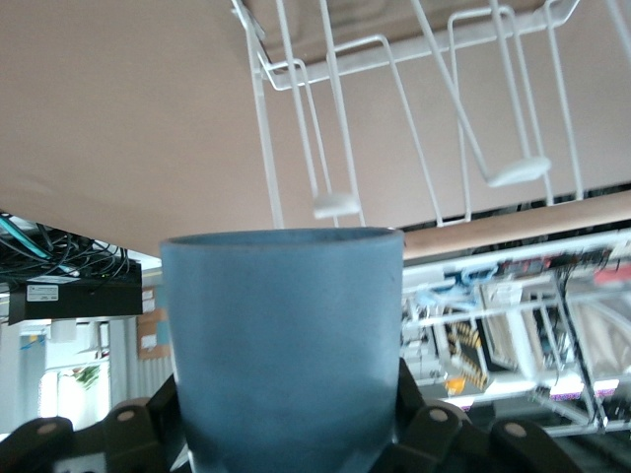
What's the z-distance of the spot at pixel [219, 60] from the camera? Looks like 28.9 cm.
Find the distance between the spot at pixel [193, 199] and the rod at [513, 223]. My estimate is 45.2 cm.
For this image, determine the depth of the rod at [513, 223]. Somewhere near 19.0 cm.
